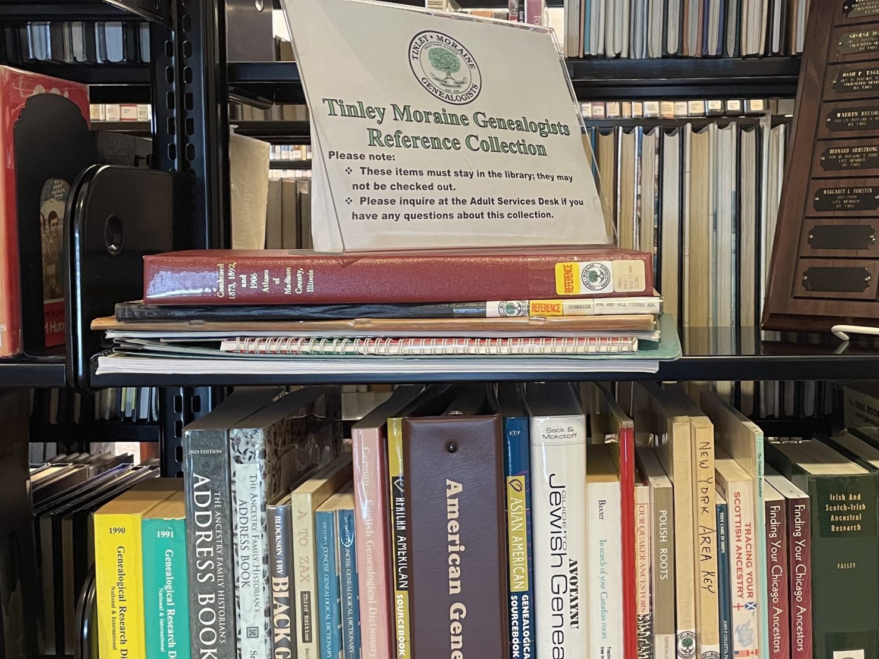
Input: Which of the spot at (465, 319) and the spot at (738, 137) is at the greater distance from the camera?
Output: The spot at (738, 137).
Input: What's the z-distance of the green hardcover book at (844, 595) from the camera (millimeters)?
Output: Roughly 755 millimeters.
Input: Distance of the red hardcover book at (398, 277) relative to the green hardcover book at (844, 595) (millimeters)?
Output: Just about 394 millimeters.
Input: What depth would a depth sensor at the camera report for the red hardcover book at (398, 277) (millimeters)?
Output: About 692 millimeters.
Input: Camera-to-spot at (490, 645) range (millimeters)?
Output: Its depth is about 735 millimeters.
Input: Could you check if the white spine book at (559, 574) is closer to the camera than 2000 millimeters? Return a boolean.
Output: true
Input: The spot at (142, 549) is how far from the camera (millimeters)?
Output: The spot at (142, 549) sits about 755 millimeters away.
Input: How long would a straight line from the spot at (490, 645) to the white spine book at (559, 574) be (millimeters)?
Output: Best guess: 68 millimeters.
